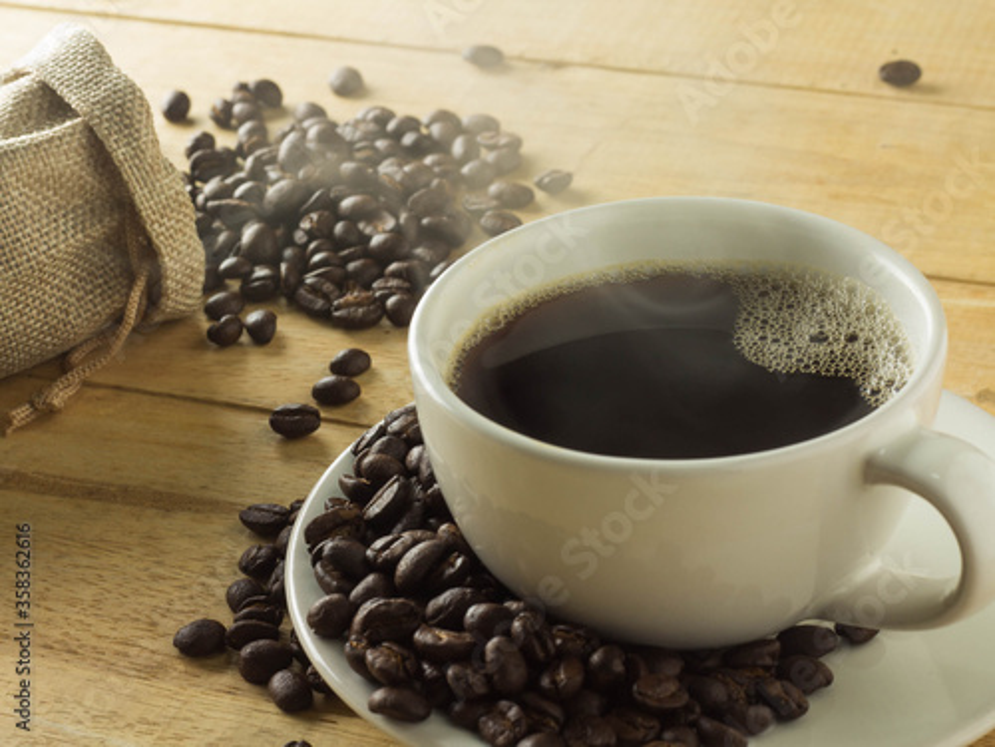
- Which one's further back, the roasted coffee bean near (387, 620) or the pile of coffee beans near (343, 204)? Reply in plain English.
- From the camera's viewpoint, the farther of the roasted coffee bean near (387, 620) and the pile of coffee beans near (343, 204) is the pile of coffee beans.
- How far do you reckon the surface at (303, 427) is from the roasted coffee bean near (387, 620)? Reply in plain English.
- The estimated distance from the roasted coffee bean near (387, 620) to the surface at (303, 427) is 0.094 meters.
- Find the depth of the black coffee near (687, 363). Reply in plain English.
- From the lens, the black coffee near (687, 363) is about 0.343 meters away.
